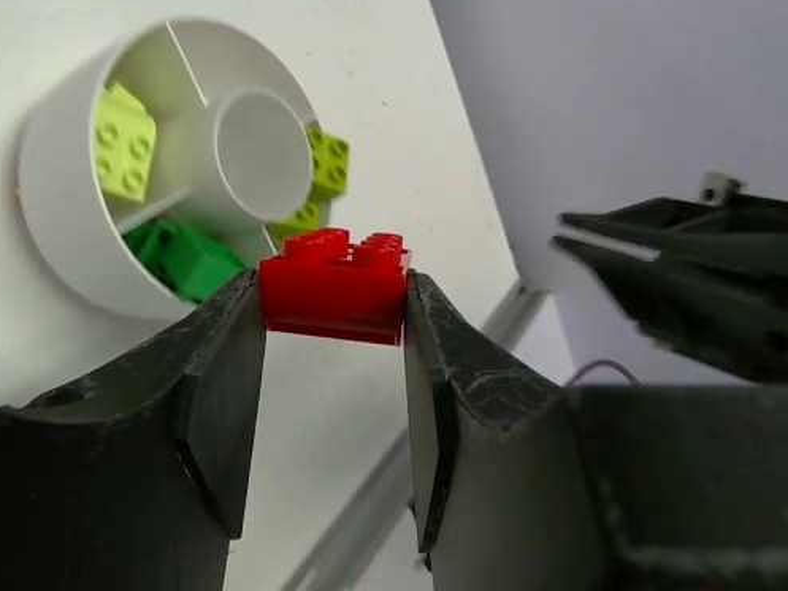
Give me the width of the red brick at (335,287), please. In m, please. Leave out the unit.
0.032
I'd like to know the distance between the dark green brick at (187,260) and the lime brick at (124,140). In m, please. Leave out the unit.
0.063
I want the one farther from the camera, the dark green brick at (187,260) or the red brick at (335,287).
dark green brick
Work out how far the white dish is from the camera's viewpoint. In m, please. Leave out the unit.
0.266
What's the distance to the lime brick at (124,140) from the camera position, in m? Leave out the unit.
0.280
